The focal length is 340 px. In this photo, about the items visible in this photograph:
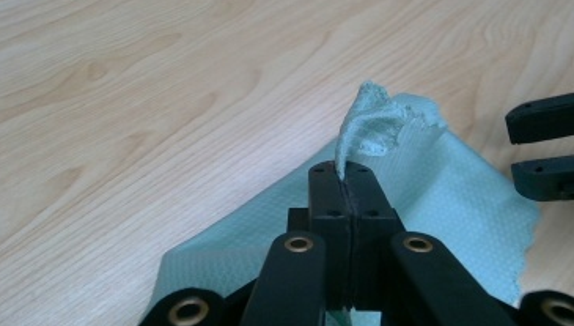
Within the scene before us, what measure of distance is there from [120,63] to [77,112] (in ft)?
0.138

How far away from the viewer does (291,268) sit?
6.6cm

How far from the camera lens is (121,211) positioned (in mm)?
172

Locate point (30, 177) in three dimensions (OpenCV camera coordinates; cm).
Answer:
(-13.0, 0.7, 17.8)

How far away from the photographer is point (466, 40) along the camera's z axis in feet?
0.839

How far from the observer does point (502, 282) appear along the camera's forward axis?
0.162 metres

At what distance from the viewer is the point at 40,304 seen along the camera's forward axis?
14.9cm

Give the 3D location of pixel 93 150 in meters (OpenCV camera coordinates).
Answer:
(-0.104, -0.007, 0.188)

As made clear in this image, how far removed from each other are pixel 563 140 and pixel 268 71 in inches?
7.79

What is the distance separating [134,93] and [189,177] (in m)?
0.068

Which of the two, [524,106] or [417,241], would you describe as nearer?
[417,241]

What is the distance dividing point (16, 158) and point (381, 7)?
26.2 cm

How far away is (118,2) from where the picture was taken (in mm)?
250

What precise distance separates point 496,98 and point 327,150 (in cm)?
13.0

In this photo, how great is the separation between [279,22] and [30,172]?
179 mm

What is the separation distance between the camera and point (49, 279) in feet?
0.506

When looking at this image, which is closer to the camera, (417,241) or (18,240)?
(417,241)

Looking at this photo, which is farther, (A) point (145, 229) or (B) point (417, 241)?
(A) point (145, 229)

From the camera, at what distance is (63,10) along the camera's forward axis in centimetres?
24.2

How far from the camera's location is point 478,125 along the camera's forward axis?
214 millimetres

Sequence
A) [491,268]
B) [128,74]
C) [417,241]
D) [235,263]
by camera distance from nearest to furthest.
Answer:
[417,241]
[235,263]
[491,268]
[128,74]

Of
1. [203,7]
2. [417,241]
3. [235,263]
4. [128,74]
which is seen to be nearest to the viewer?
[417,241]

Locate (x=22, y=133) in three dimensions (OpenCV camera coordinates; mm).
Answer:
(-143, -16, 191)
